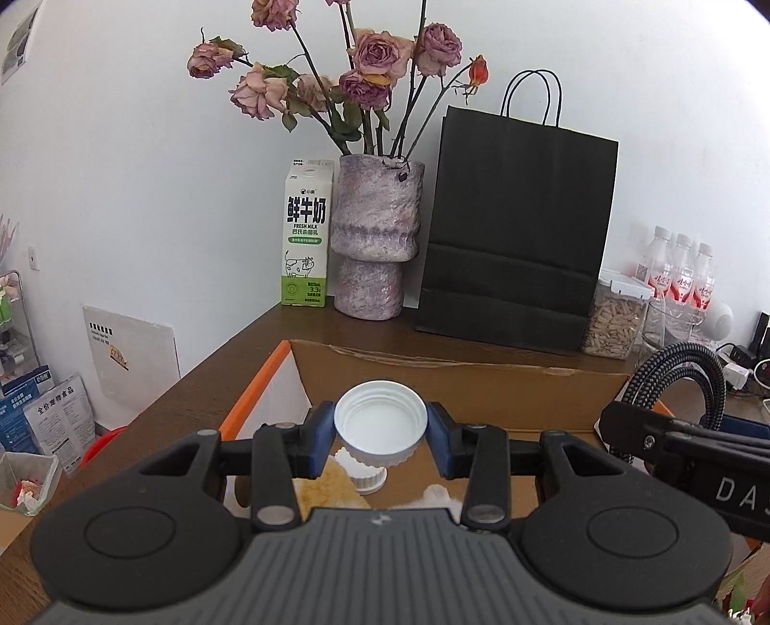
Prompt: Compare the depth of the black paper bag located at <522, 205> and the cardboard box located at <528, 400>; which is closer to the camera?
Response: Measured from the camera, the closer of the black paper bag located at <522, 205> and the cardboard box located at <528, 400> is the cardboard box.

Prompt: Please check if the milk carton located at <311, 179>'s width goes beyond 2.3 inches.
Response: yes

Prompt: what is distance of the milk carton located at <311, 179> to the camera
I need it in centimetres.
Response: Along the camera's viewing axis, the milk carton located at <311, 179> is 51 centimetres out.

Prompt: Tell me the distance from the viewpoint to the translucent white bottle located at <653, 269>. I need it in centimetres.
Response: The distance between the lens and the translucent white bottle located at <653, 269> is 49 centimetres.

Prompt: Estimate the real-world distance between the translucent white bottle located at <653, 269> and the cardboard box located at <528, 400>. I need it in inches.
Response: A straight line from the translucent white bottle located at <653, 269> to the cardboard box located at <528, 400> would be 16 inches long.

